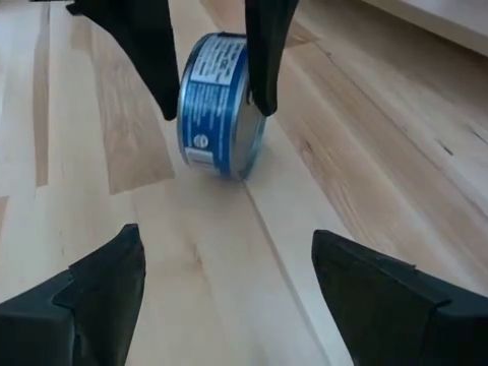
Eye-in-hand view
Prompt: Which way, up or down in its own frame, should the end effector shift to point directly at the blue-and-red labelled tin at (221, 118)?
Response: up

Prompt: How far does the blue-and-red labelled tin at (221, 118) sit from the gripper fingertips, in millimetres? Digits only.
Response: 74

